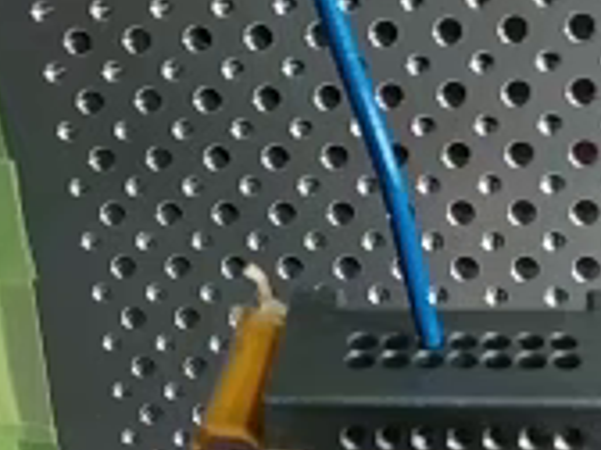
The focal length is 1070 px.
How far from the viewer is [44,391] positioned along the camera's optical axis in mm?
419

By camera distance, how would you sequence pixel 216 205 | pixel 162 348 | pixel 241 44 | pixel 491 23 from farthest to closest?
pixel 162 348
pixel 216 205
pixel 241 44
pixel 491 23

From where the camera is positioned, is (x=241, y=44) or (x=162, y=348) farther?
(x=162, y=348)

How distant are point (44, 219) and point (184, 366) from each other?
2.79 inches

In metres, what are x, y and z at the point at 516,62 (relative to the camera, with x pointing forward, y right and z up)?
(0.320, 0.065, 0.049)

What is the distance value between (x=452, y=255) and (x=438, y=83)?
0.059 meters

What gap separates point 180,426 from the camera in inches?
16.12

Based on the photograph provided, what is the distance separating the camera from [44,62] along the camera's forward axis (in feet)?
1.191

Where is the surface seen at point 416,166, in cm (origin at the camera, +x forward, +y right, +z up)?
(34.2, 3.7, 1.9)

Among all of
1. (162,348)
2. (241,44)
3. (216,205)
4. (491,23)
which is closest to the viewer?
(491,23)

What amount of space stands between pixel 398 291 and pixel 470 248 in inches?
1.18

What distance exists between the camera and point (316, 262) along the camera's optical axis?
14.42 inches

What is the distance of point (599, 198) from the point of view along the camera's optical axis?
33.0 cm

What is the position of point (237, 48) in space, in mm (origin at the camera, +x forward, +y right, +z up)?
(342, -19, 56)

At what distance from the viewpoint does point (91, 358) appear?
0.408 meters

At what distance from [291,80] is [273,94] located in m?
0.011

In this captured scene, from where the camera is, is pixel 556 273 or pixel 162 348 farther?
pixel 162 348

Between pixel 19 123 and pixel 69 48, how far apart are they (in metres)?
0.034

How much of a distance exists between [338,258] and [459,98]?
2.76 inches

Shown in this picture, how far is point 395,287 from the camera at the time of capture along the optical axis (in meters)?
0.362

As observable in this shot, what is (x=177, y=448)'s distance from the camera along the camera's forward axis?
16.29 inches

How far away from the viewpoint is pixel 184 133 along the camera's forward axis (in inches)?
14.27

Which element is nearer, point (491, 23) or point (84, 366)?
point (491, 23)
